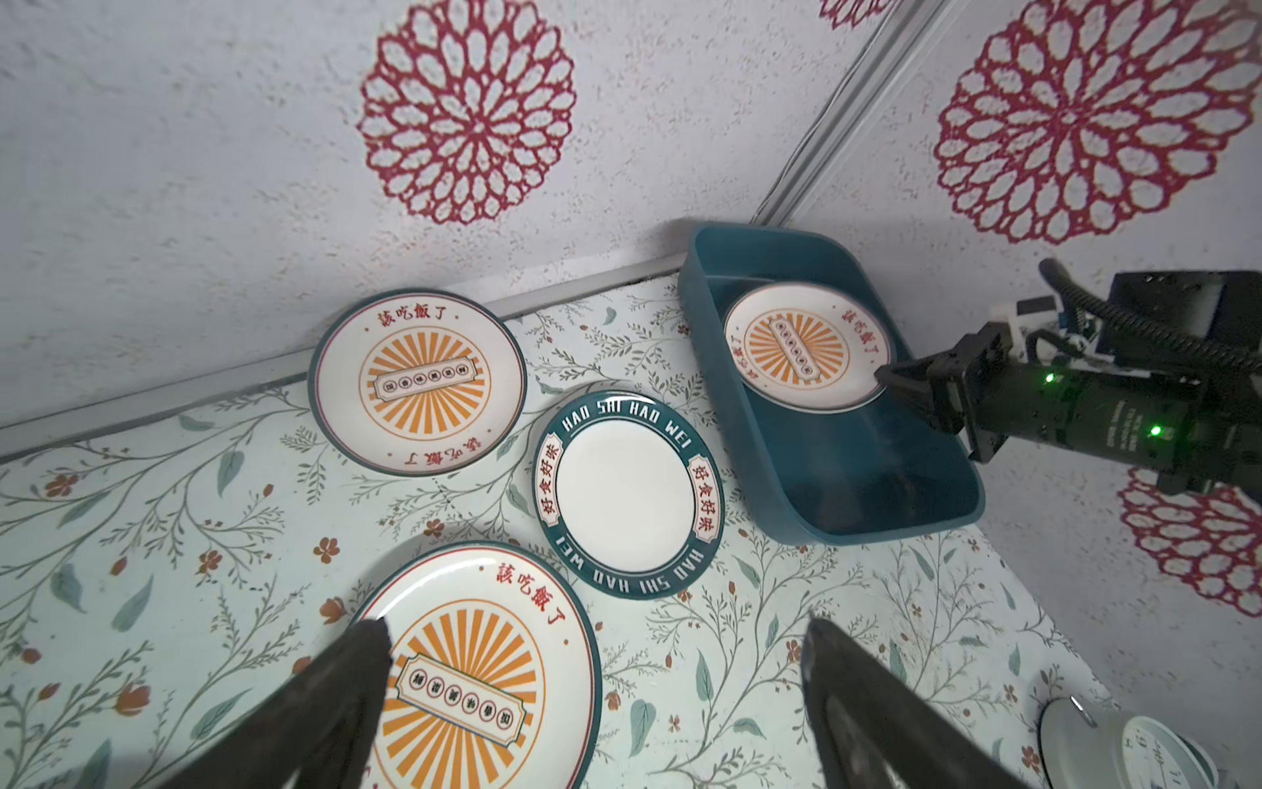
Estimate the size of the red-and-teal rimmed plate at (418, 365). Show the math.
Real size ≈ 17.2 cm
Edge pixels: (417, 290), (417, 475)
Size in pixels = 475 - 290 = 185 px
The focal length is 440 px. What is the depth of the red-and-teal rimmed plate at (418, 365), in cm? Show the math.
Depth = focal length * real size / size in pixels = 440 * 17.2 / 185 = 40.9 cm
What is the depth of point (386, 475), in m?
0.342
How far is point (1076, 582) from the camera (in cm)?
49.9
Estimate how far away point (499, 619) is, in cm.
32.8
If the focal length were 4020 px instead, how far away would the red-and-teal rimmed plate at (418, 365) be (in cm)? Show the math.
Depth = focal length * real size / size in pixels = 4020 * 17.2 / 185 = 373.8 cm
